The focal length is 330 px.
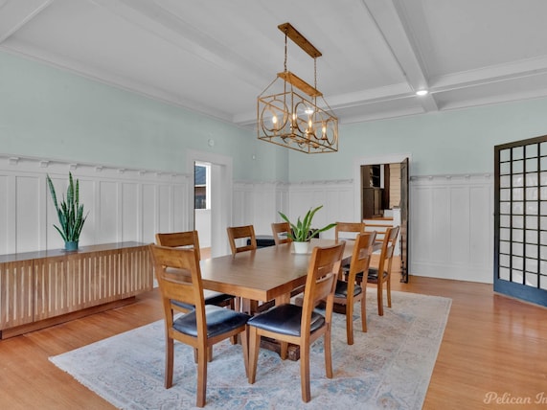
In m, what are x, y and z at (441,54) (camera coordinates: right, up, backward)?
(1.73, 1.55, -3.30)

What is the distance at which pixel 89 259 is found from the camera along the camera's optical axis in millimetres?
3272

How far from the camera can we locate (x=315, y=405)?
1.84 metres

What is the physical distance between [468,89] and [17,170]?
5.30 meters

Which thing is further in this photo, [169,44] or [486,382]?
[169,44]

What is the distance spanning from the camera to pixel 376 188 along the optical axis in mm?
8365

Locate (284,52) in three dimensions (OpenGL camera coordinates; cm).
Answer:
(11, 154, -328)

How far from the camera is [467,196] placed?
482 cm

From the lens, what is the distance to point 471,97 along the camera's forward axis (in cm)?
455

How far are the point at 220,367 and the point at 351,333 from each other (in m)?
1.03

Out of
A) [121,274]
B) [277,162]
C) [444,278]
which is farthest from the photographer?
[277,162]

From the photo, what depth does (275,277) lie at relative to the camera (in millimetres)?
2012

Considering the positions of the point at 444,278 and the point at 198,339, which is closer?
the point at 198,339

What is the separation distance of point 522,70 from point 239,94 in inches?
132

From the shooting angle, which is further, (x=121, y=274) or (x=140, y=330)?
(x=121, y=274)

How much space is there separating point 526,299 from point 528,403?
7.90ft

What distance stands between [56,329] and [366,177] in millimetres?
6568

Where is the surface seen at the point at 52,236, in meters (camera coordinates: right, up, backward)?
(-2.31, -0.33, -3.49)

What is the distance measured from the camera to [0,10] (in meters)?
2.51

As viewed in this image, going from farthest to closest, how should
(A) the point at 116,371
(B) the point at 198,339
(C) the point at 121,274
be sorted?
(C) the point at 121,274, (A) the point at 116,371, (B) the point at 198,339

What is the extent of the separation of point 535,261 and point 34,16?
553 centimetres

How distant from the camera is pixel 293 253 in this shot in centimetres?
293

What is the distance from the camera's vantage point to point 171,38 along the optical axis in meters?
2.89
